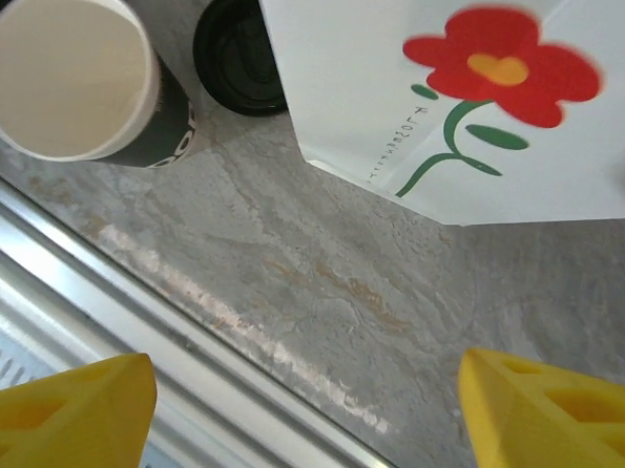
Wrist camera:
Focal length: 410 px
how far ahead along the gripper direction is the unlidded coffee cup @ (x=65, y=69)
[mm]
190 mm
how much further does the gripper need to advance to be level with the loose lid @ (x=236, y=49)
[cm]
25.2 cm
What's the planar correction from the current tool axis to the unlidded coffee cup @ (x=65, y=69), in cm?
left 14.3 cm, up 4.8 cm
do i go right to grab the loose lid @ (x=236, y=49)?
no
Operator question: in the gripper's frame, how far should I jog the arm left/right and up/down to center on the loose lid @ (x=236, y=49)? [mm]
left 48 mm, up 55 mm
